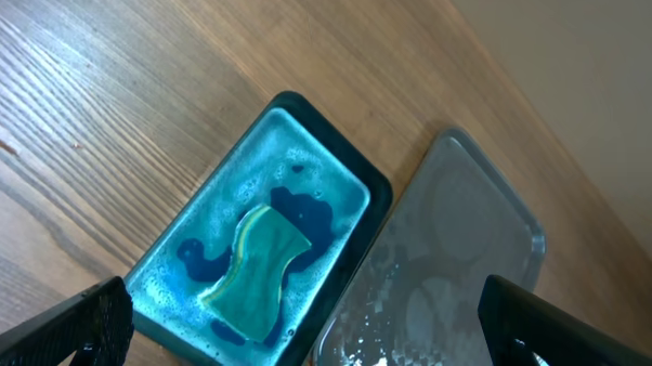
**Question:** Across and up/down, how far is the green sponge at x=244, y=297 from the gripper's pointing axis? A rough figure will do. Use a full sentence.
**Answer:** In the gripper's frame, pointing the fingers straight at the green sponge at x=244, y=297 calls for a shift of 6 cm left and 20 cm down.

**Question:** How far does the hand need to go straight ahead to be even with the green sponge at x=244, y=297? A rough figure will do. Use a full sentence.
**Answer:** The forward offset of the green sponge at x=244, y=297 from the gripper's fingertips along the approach axis is 19 cm.

